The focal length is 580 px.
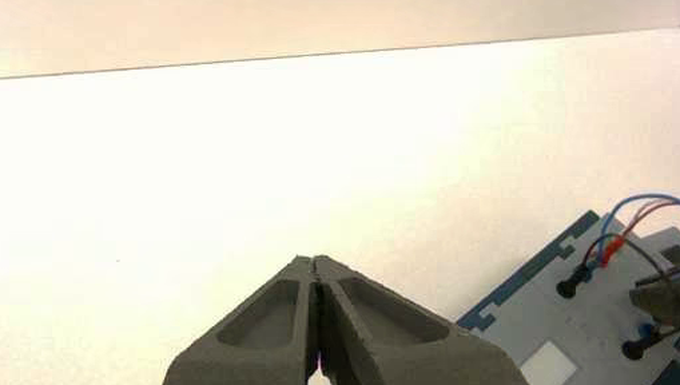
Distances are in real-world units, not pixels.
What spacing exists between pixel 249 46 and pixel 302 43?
0.208 ft

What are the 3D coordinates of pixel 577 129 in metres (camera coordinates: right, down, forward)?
(0.268, -0.073, 0.691)

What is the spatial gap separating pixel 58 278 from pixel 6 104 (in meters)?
0.215

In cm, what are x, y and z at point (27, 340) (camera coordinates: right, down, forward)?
(-24.2, 11.5, 42.4)

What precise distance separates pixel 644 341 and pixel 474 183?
22.7 centimetres

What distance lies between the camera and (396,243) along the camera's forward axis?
54.6 centimetres

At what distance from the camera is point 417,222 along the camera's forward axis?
0.565 meters

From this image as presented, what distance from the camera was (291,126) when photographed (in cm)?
60.9

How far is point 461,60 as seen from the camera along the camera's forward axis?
0.731 m

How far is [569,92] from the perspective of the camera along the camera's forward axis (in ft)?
2.393

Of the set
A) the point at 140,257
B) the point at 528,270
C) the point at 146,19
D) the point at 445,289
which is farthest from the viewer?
the point at 146,19

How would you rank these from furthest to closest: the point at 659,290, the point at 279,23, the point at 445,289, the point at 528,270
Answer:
the point at 279,23 > the point at 445,289 > the point at 528,270 > the point at 659,290

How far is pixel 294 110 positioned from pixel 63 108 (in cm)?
24.1

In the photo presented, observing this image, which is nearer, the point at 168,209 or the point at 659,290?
the point at 659,290

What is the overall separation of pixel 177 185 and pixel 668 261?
0.425m

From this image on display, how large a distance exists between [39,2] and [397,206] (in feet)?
1.298

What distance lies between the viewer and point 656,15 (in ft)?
2.696

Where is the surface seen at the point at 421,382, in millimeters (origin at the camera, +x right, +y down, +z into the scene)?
(11, 26, 82)

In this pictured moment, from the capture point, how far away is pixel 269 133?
59.8cm

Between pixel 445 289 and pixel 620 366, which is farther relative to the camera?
pixel 445 289

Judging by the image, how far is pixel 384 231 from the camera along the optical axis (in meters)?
0.551

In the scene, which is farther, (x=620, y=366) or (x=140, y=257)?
(x=140, y=257)

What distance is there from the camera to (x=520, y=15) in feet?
2.430
